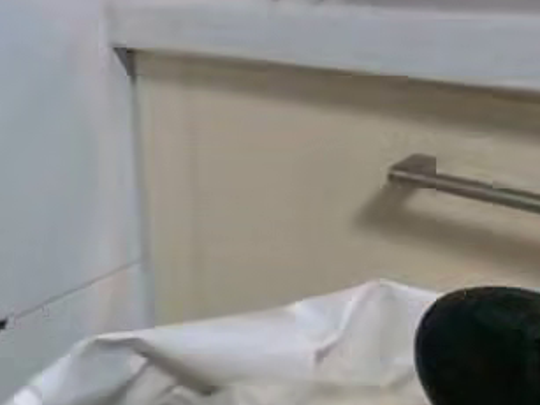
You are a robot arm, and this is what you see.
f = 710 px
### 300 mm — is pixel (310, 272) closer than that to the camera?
No

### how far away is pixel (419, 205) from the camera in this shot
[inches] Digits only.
15.8

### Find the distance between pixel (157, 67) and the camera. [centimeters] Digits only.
50.8

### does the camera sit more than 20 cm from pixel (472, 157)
Yes

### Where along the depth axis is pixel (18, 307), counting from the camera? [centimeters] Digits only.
50.2

